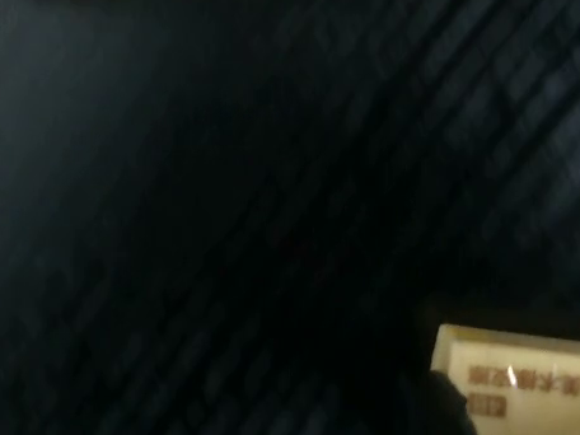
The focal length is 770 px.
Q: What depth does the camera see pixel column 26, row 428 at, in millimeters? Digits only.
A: 138
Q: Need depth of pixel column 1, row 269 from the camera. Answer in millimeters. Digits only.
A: 134
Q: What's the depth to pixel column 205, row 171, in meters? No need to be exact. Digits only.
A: 0.13
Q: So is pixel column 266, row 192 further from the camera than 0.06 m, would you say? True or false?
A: True.
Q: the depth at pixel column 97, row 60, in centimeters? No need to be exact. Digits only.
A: 13
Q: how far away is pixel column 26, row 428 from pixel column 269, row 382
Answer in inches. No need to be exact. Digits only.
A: 2
